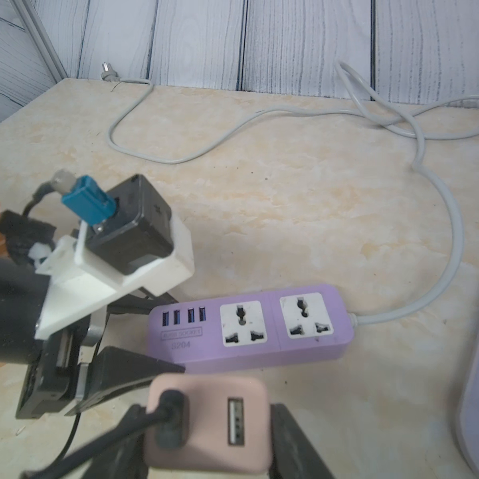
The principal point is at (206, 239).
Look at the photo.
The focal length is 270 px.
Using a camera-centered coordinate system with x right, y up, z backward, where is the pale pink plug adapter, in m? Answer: (0.006, -0.053, -0.079)
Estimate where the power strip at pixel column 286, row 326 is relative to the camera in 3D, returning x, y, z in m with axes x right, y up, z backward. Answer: (0.058, -0.051, -0.194)
